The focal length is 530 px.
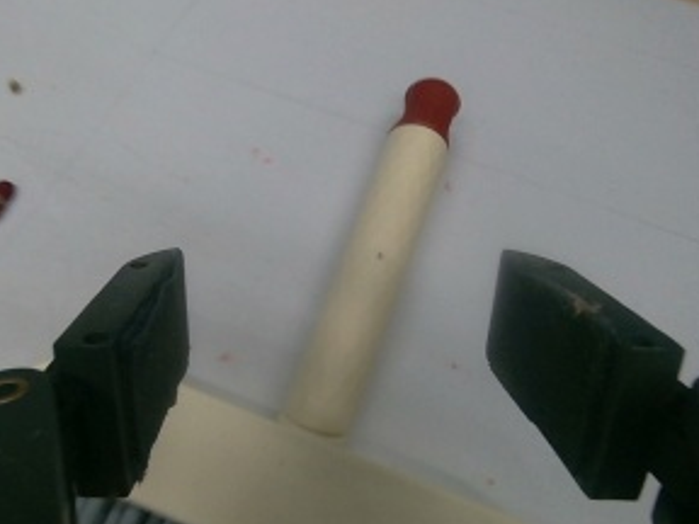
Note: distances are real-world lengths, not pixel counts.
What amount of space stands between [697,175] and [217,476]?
230 millimetres

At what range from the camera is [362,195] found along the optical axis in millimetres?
204

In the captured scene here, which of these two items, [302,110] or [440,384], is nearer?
[440,384]

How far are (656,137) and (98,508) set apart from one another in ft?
0.86

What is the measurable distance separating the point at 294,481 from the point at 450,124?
0.15 m

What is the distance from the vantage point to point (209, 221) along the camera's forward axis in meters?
0.19

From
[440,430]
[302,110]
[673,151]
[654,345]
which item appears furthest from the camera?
[673,151]

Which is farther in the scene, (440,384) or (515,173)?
(515,173)

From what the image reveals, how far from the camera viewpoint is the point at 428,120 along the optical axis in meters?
0.21

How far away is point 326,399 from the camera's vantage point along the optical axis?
0.16 metres

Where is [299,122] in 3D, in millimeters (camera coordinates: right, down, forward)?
(-21, -57, 215)

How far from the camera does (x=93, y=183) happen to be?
0.18 meters

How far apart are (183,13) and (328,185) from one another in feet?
0.36

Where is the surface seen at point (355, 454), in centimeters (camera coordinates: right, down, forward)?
(0.1, 5.8, 15.8)

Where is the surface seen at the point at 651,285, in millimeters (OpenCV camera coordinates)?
(112, 9, 209)

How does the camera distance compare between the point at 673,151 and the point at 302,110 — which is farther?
the point at 673,151

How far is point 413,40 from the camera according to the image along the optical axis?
0.822ft

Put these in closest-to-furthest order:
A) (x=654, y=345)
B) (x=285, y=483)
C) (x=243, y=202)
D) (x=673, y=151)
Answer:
(x=654, y=345) → (x=285, y=483) → (x=243, y=202) → (x=673, y=151)

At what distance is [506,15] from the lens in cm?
27.0

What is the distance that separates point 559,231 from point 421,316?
7.0 cm

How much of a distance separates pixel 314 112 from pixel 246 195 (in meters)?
0.05

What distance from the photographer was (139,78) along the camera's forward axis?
21.1 cm

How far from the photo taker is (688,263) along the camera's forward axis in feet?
0.71
